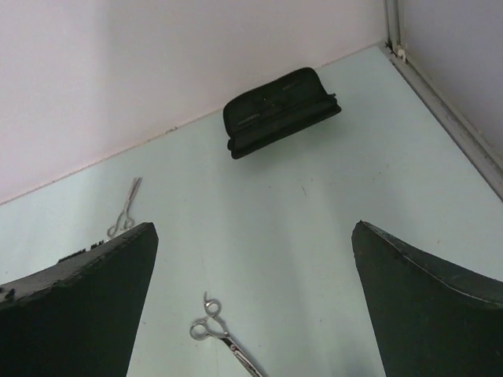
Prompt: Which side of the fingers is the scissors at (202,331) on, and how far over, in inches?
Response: left: 3.0 in

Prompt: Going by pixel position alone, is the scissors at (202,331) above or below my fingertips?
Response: below

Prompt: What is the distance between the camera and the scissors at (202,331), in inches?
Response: approx. 19.4 in

